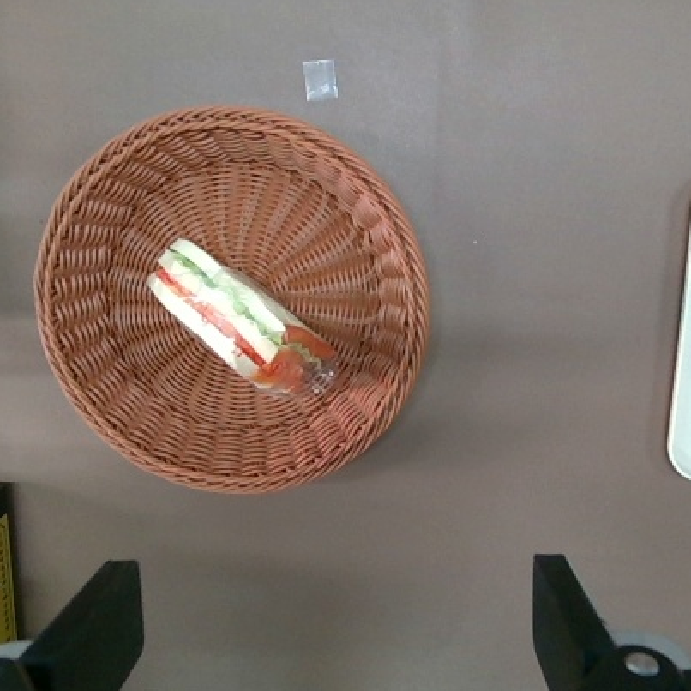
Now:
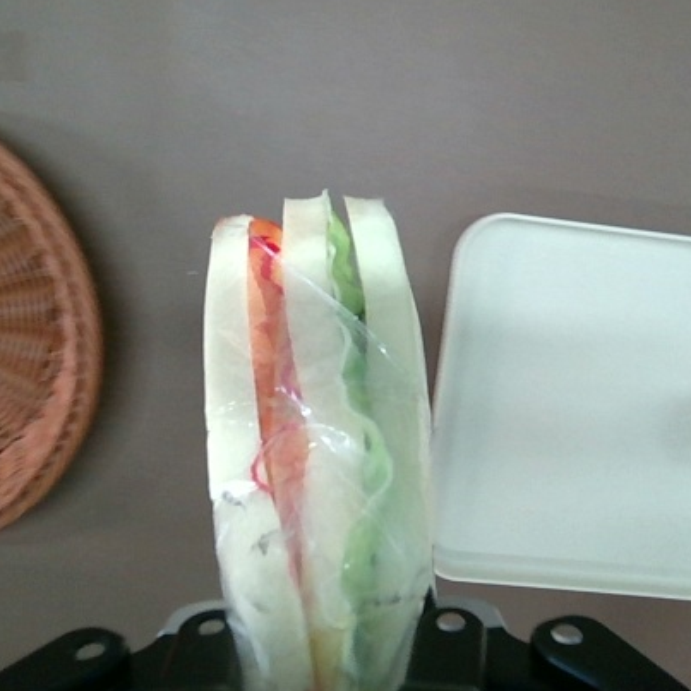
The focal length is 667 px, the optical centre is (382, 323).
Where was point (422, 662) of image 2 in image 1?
on the gripper
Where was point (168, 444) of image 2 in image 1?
[458, 387]
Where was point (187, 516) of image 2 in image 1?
[474, 447]
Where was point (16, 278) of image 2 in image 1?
[338, 259]
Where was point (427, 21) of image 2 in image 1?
[659, 16]
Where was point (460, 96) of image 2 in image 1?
[688, 76]
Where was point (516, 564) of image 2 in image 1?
out of view
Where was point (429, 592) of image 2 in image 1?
on the gripper
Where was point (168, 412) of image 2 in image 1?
[458, 360]
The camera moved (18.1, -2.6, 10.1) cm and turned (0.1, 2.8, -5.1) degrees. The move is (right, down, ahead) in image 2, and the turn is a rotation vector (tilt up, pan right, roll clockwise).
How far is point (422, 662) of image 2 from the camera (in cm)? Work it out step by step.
Match in image 1: it moves with the camera, so can't triangulate
Depth by eye ≈ 10.0 cm
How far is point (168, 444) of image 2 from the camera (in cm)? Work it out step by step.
Match in image 1: (458, 387)
Lens distortion: small
Corrected for the turn = (458, 387) rotated by (-0.1, -2.8, 5.1) degrees = (419, 393)
Parallax in x = 419 − 168 = 251 px
Pixels from centre = 419 − 382 = 37 px
Depth = (focal length × move right − pixels from centre × move ahead) ÷ parallax = (667 × 18.1 − 37 × 10.1) ÷ 251 = (12072.7 − 373.7) ÷ 251 = 11699 ÷ 251 = 46.6 cm
